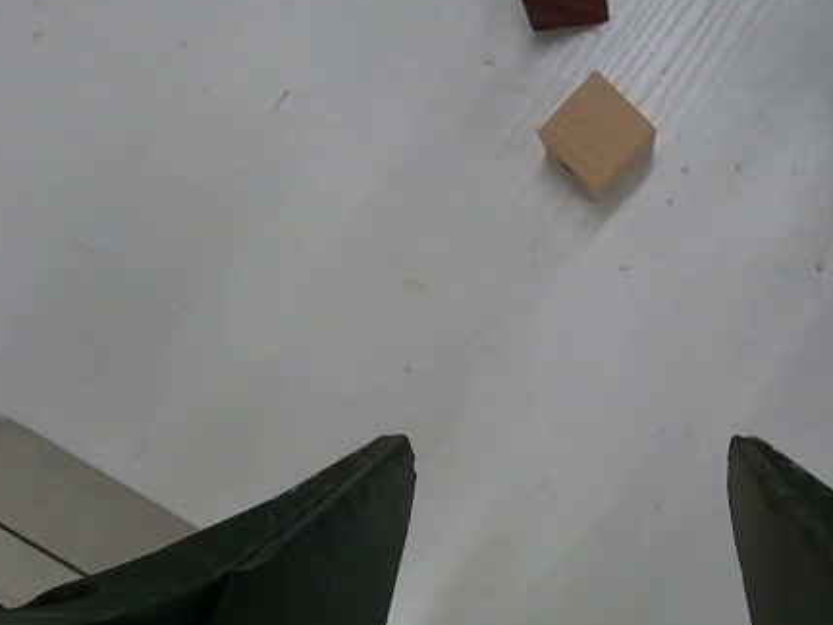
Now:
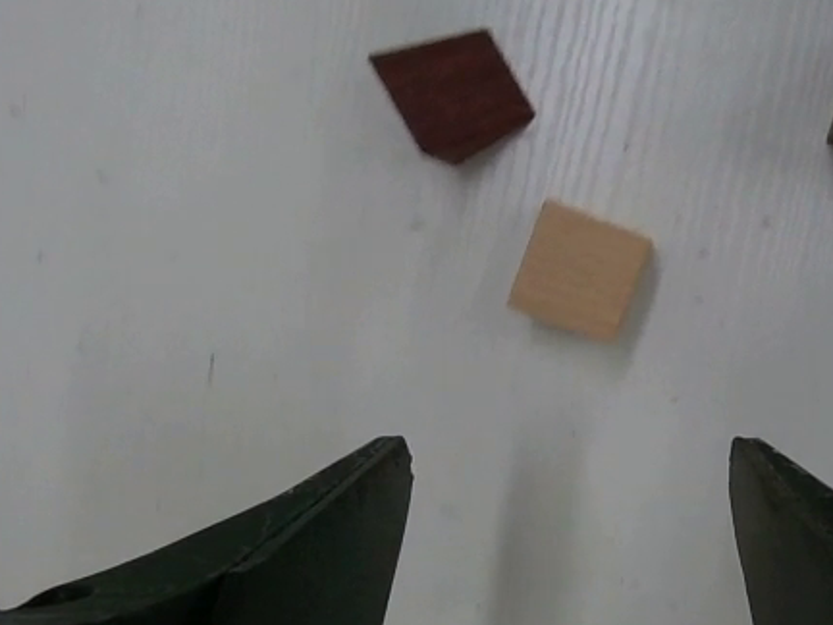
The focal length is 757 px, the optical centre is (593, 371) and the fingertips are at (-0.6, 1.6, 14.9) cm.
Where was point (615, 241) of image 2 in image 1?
[632, 119]
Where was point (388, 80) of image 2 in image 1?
out of view
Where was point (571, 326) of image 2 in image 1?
[574, 168]
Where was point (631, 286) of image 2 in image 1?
[628, 156]
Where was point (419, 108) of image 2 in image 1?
out of view
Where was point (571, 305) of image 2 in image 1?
[582, 151]
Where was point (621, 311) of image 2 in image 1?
[613, 172]
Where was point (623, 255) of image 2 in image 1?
[634, 132]
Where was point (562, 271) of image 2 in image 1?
[586, 123]
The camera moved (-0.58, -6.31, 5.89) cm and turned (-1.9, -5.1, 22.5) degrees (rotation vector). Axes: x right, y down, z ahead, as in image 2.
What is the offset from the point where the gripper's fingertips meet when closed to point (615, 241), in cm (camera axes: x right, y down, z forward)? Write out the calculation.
Same point in image 1: (632, 119)
Lens distortion: small
Without the rotation = (632, 119) rotated by (1.9, 5.1, -22.5) degrees = (593, 82)
Disparity in y = 82 - 241 = -159 px
Pixels from centre = 82 - 371 = -289 px
Depth = (focal length × move down - pixels from centre × move ahead) / disparity = (757 × (-6.31) - (-289) × 5.89) / (-159) = (-4776.67 - (-1702.21)) / (-159) = -3074.46 / (-159) = 19.3 cm
Right of the camera = (x - centre x) × depth / focal length = (615 - 593) × 19.3 / 757 = 0.6 cm
Down from the camera = (y - centre y) × depth / focal length = (241 - 371) × 19.3 / 757 = -3.3 cm
From the fingertips = (right, down, depth) - fingertips = (0.6, -3.3, 19.3) - (-0.6, 1.6, 14.9) = (1.2, -4.9, 4.4) cm
Between the fingers? no
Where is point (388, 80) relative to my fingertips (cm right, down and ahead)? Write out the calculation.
Same point in image 1: out of view, so can't triangulate
Depth ≈ 19.3 cm
Right of the camera = (x - centre x) × depth / focal length = (388 - 593) × 19.3 / 757 = -5.2 cm
Down from the camera = (y - centre y) × depth / focal length = (80 - 371) × 19.3 / 757 = -7.4 cm
From the fingertips = (right, down, depth) - fingertips = (-5.2, -7.4, 19.3) - (-0.6, 1.6, 14.9) = (-4.6, -9.0, 4.4) cm
Between the fingers? no
